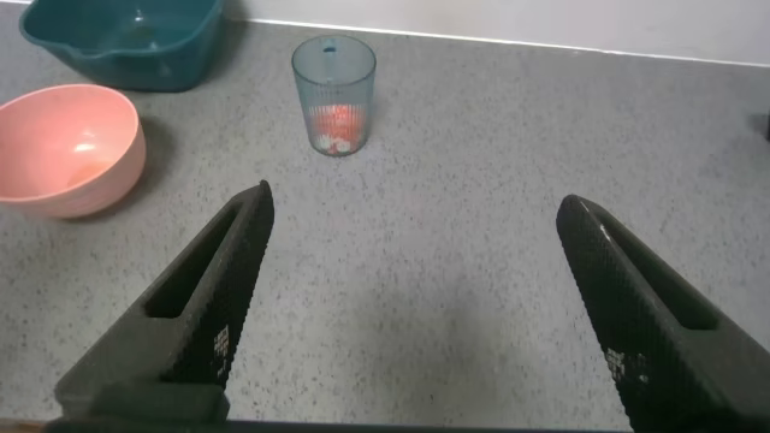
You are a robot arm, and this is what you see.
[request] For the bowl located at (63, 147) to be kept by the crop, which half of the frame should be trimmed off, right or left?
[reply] Right.
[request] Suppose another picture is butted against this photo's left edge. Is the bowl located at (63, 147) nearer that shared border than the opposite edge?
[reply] Yes.
